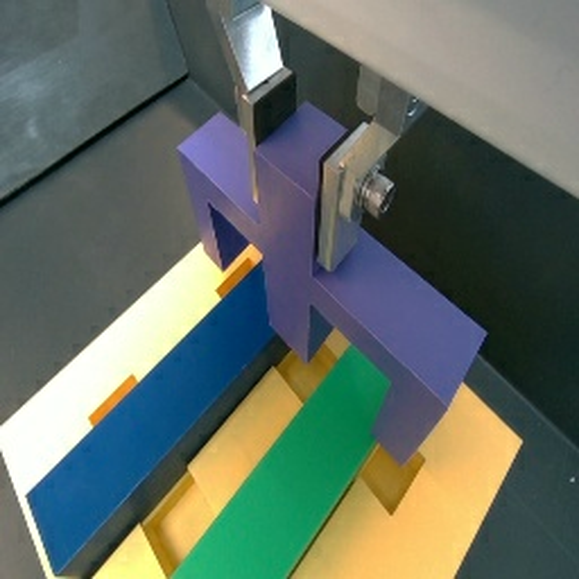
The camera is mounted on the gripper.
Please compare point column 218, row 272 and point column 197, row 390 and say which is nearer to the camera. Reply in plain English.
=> Comparing point column 218, row 272 and point column 197, row 390, the smaller distance from the camera belongs to point column 197, row 390.
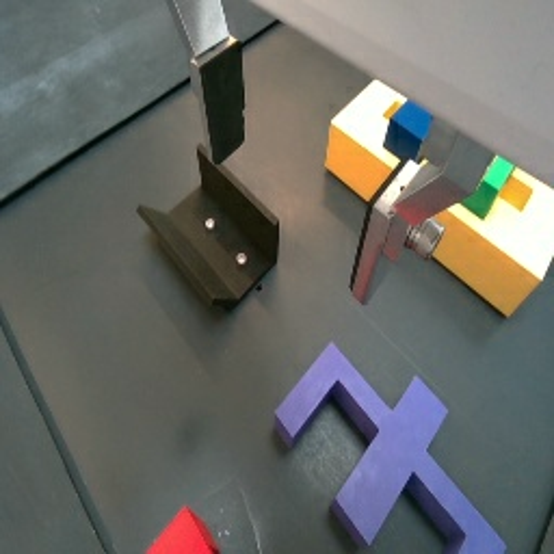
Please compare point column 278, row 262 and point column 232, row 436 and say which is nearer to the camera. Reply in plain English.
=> Comparing point column 278, row 262 and point column 232, row 436, the smaller distance from the camera belongs to point column 232, row 436.
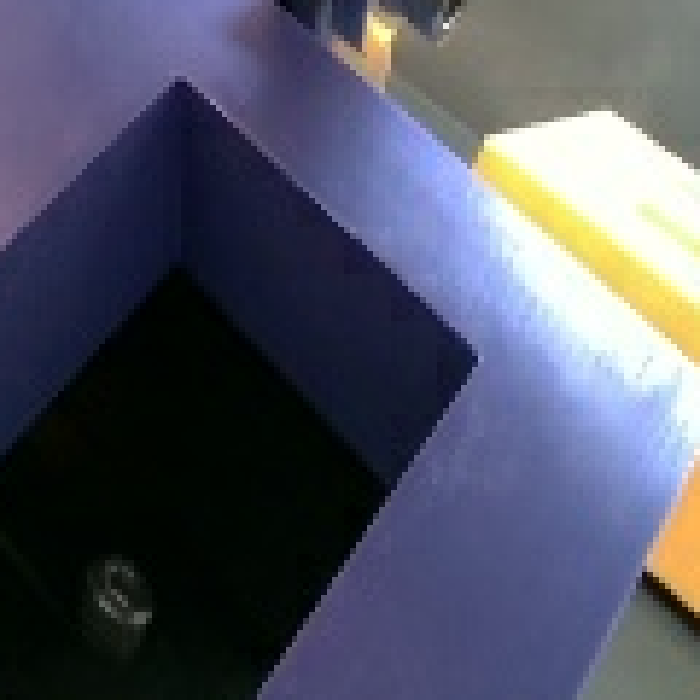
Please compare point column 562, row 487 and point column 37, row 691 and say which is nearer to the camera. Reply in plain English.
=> Comparing point column 562, row 487 and point column 37, row 691, the smaller distance from the camera belongs to point column 562, row 487.
